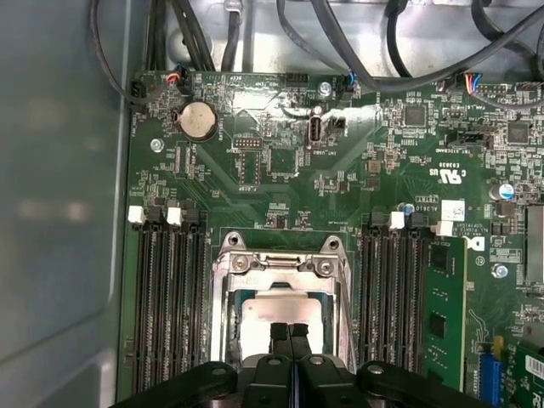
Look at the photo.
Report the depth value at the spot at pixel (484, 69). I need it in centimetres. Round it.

Approximately 20 centimetres.

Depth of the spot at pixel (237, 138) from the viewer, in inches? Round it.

That's 8 inches.

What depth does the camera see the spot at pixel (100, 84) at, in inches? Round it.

Around 7 inches.

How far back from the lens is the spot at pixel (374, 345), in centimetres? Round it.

About 18 centimetres from the camera.

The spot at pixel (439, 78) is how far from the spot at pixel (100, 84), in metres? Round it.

My estimate is 0.18 metres.

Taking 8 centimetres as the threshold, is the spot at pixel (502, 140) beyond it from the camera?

Yes

